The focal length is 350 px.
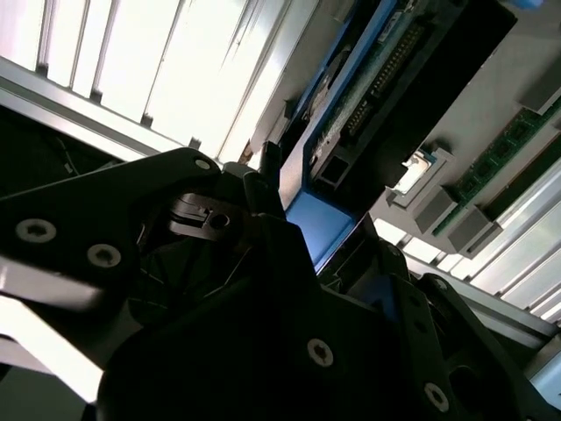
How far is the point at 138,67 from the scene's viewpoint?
9.59 inches

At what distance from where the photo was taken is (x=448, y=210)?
0.839 ft

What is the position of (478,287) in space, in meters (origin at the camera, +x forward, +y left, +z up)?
(0.334, -0.193, -0.076)

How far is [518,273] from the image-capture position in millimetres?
323

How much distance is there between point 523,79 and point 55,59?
32.2 cm

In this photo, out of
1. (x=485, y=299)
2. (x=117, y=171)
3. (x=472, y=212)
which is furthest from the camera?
(x=485, y=299)

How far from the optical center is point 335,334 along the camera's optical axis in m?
0.071

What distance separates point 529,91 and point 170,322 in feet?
0.881

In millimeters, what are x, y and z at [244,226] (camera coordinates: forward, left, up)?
(107, 11, -6)

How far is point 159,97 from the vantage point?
0.254 m

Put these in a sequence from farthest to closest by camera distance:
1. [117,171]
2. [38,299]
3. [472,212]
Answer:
[472,212] > [117,171] > [38,299]

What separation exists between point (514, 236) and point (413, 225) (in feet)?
0.321

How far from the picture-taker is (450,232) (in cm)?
28.6

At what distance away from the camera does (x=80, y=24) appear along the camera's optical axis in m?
0.230

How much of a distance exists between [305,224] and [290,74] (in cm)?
15.5

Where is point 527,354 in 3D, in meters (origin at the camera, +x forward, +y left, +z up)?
(0.377, -0.273, -0.161)

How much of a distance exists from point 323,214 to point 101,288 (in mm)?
71

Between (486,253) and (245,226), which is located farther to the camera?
(486,253)

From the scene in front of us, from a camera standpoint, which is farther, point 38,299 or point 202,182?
point 202,182

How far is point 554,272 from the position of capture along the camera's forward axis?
321 millimetres

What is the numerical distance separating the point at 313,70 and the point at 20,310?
8.54 inches

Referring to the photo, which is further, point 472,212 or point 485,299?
point 485,299

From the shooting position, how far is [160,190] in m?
0.090
